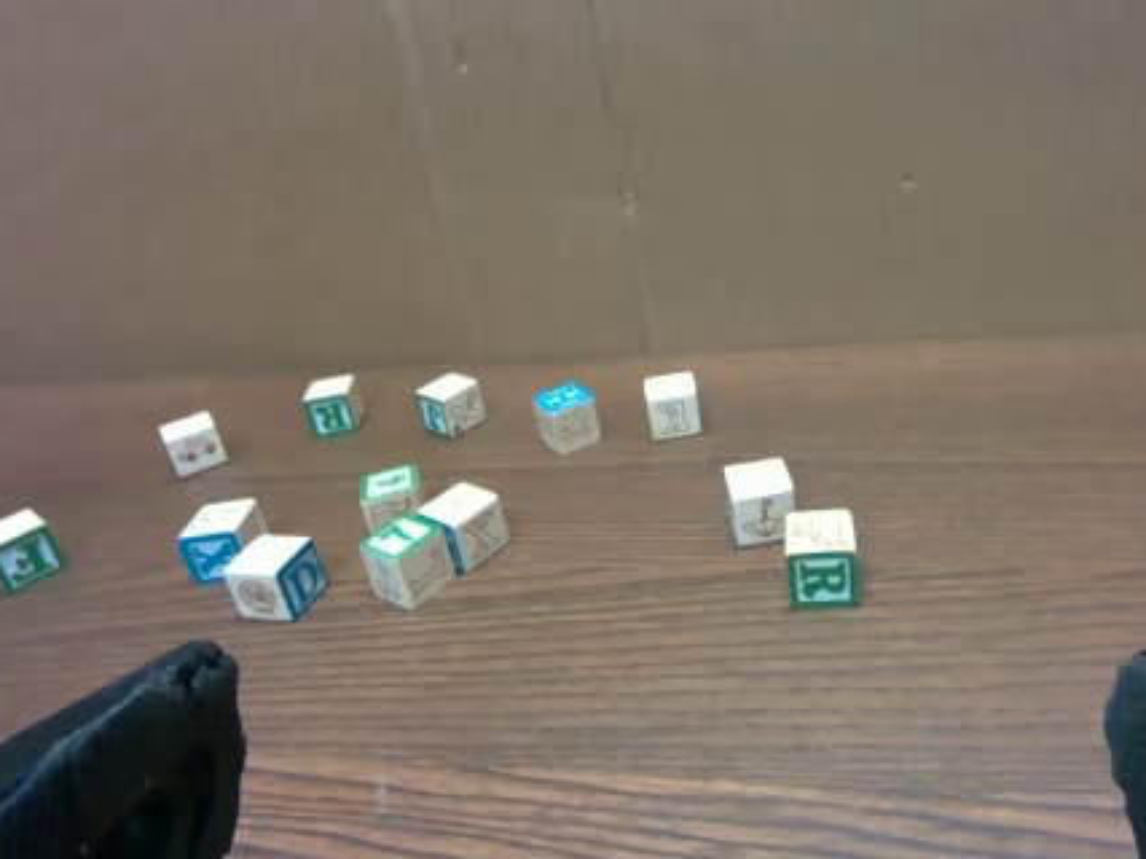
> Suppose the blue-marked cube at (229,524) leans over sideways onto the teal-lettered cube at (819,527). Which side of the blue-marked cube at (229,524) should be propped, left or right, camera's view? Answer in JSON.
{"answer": "right"}
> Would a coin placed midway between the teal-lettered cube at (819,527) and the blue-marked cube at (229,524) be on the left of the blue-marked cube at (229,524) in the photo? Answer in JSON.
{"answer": "no"}
